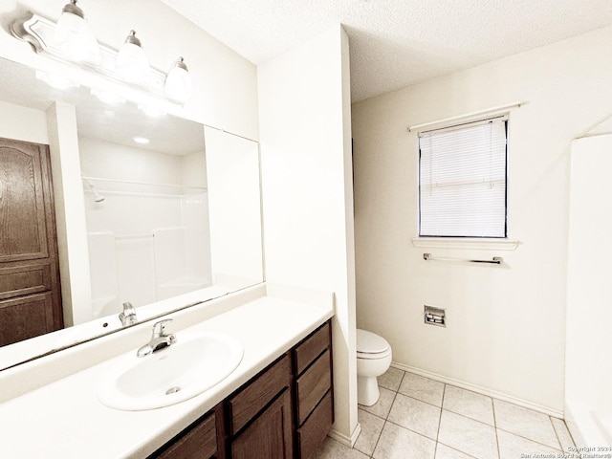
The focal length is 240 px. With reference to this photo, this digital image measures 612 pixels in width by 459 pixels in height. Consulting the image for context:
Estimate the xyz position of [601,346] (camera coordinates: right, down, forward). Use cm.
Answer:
(172, 68, 142)

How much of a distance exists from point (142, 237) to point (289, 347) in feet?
2.88

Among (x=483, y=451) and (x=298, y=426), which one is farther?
(x=483, y=451)

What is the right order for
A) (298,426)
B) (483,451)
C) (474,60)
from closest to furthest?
(298,426)
(483,451)
(474,60)

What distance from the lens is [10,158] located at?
2.70ft

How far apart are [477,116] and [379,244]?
3.95ft

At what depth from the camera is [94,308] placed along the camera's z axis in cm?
103

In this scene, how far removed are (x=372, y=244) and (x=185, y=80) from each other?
182 cm

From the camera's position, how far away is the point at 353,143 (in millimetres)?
2283

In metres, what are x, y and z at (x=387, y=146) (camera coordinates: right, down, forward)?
(0.71, -0.72, 2.12)

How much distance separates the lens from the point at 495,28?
4.59ft

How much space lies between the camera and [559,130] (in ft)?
5.02

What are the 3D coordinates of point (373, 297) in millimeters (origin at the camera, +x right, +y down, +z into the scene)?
(629, 638, 2273)

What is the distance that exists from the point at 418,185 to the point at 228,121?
1.53 m

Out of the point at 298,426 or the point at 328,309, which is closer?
the point at 298,426

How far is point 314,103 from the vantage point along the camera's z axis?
57.4 inches

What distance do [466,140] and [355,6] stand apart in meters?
1.23

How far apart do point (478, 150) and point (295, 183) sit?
1.40 meters

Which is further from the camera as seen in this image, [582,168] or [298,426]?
[582,168]

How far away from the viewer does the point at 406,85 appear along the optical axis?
201 centimetres

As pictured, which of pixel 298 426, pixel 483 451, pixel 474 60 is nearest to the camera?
pixel 298 426

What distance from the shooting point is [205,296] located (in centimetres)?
142

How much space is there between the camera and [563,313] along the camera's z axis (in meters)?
1.57
